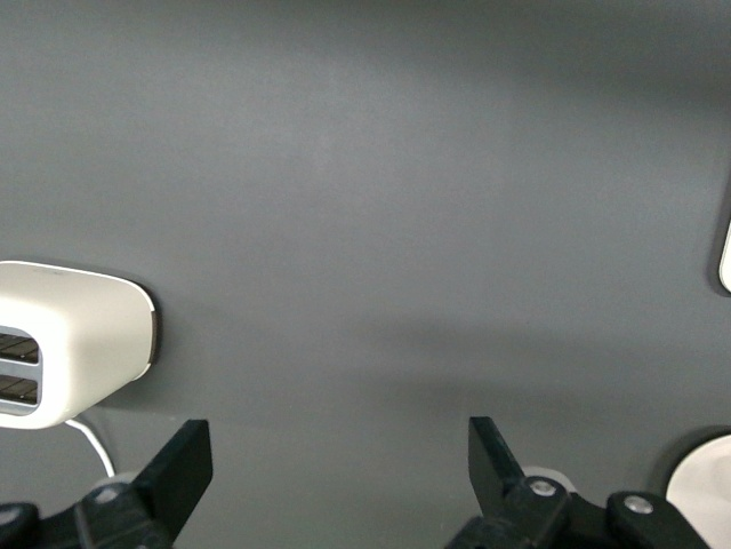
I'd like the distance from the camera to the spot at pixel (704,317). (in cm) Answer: About 52.7 cm.
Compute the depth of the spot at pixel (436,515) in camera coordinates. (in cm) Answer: About 58.7 cm.
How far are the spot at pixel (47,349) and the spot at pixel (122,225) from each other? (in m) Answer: About 0.196 m.
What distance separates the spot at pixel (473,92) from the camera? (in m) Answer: About 0.503 m.
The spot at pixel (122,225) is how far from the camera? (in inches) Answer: About 21.7 in.
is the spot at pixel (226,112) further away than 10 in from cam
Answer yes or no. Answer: Yes.
